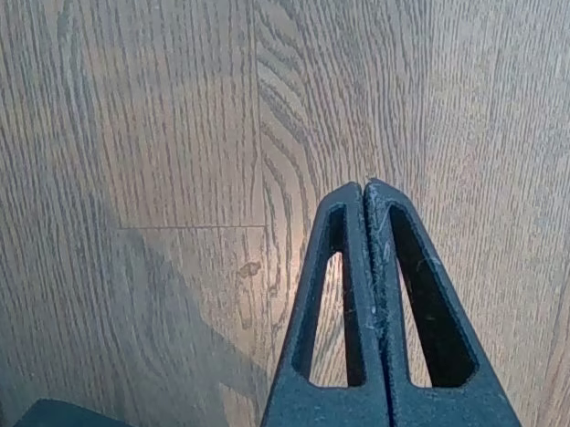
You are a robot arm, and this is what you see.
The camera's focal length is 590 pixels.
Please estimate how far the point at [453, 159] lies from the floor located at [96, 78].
Straight line: 271 millimetres.
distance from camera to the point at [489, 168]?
The point at [489, 168] sits about 441 millimetres away.
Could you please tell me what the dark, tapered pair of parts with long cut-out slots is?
The gripper's fingers
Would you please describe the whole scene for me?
A dark two-fingered gripper points out over a surface with a brownish-grey wood grain. Soft shadows fall across the left side, and no separate objects lie in front of the fingertips.
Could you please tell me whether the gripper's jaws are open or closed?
Closed
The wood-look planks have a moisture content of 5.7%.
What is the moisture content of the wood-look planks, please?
5.7%
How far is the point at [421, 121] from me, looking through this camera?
Roughly 432 millimetres from the viewpoint.
